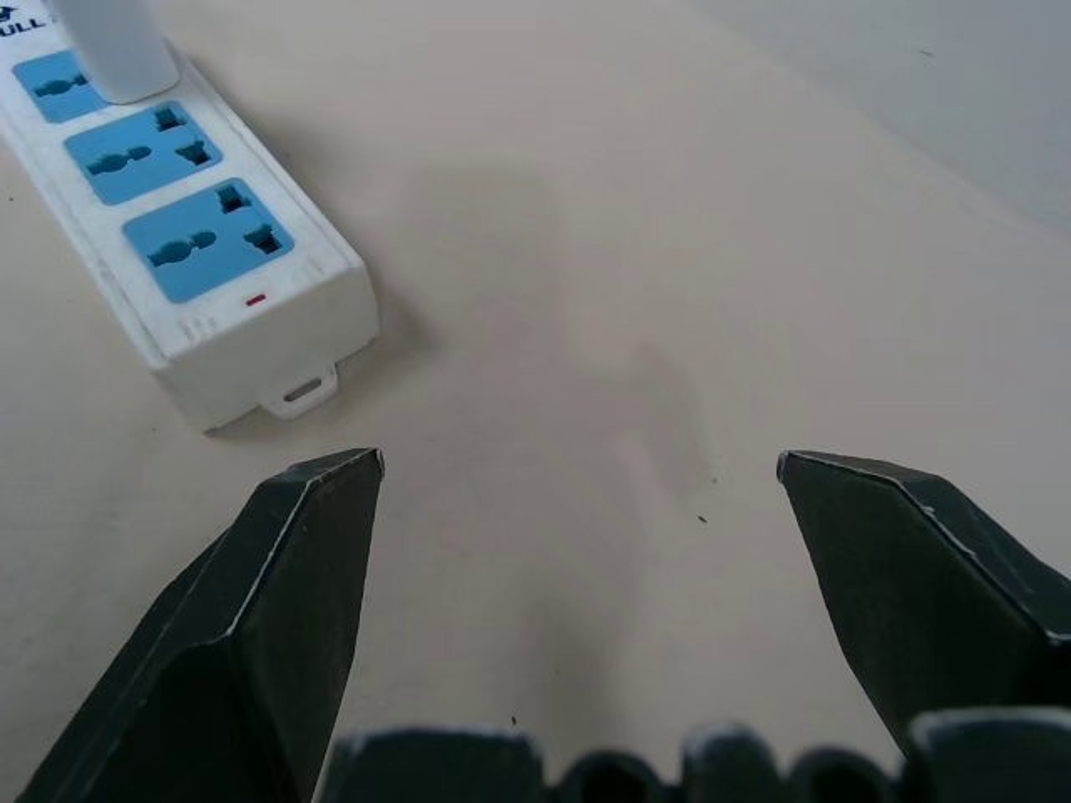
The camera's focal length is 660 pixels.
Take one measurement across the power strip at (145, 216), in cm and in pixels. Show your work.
Real size ~ 6.0 cm
Edges: (86, 261), (254, 134)
Size in the image = sqrt((254 - 86)**2 + (261 - 134)**2) = 211 px
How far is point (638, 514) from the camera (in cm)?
17.3
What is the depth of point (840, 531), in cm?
8.6
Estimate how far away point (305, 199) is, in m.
0.182
